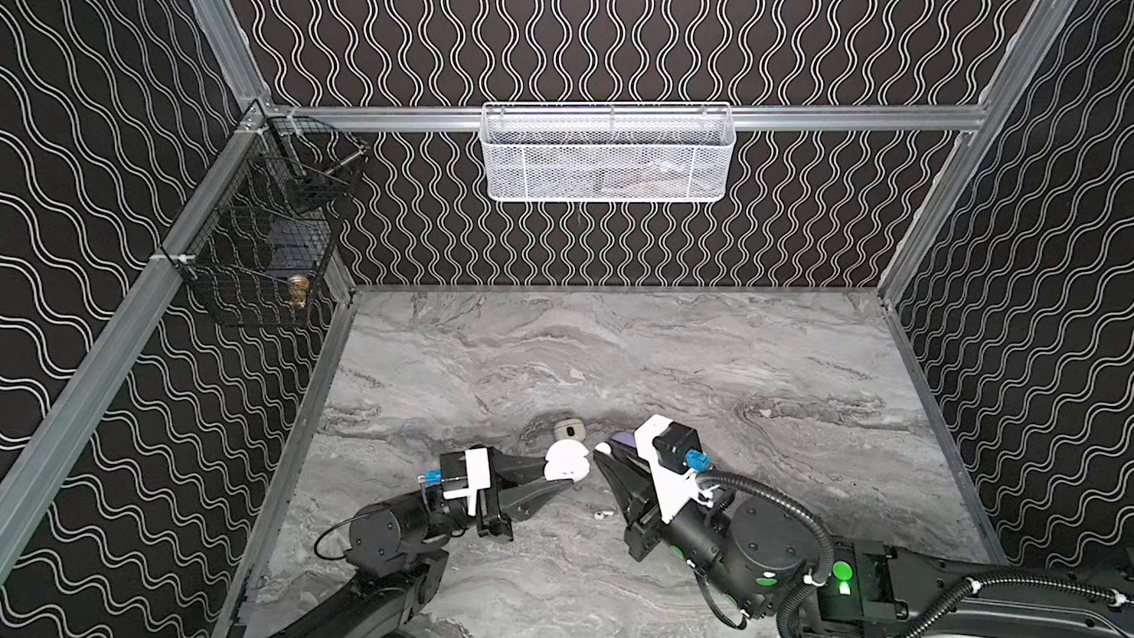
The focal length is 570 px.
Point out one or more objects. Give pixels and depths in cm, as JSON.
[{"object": "black wire basket", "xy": [255, 247], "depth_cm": 95.2}, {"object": "white wire mesh basket", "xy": [533, 153], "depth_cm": 103.9}]
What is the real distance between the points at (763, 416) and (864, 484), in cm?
19.7
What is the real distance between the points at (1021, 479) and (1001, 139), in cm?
54.6
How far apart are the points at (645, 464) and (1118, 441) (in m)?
0.64
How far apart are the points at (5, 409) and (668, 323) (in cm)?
96.1
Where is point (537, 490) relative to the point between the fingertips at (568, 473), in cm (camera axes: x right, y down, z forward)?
-3.2, 1.4, -1.8
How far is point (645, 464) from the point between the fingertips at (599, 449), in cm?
10.5
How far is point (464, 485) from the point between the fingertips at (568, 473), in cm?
12.3
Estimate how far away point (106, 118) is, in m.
0.64
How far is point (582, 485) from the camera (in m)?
0.63
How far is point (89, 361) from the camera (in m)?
0.61
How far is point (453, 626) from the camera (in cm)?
81.8
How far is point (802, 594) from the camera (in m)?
0.46
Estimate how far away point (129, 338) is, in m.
0.64
